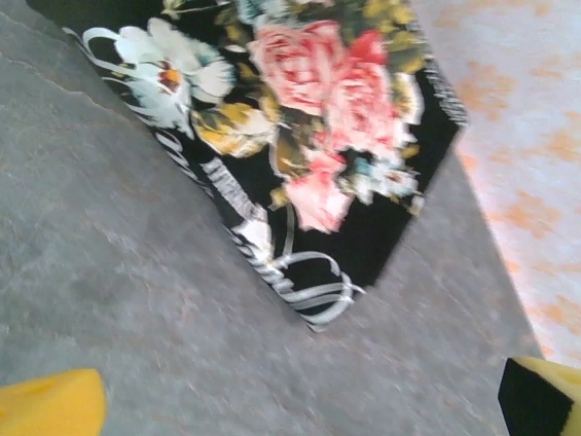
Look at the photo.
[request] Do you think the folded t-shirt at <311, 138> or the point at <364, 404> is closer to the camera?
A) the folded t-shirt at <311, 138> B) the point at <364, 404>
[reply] A
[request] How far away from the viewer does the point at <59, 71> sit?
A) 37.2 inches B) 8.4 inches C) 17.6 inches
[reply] B
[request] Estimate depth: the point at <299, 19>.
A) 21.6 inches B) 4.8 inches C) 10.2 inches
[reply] C
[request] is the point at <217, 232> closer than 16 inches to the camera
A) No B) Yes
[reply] B
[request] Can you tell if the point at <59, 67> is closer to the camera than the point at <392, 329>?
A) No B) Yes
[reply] B
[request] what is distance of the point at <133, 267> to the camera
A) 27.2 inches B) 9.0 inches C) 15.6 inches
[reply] B
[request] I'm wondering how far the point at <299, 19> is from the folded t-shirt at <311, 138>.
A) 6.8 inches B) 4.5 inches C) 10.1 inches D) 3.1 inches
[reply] D
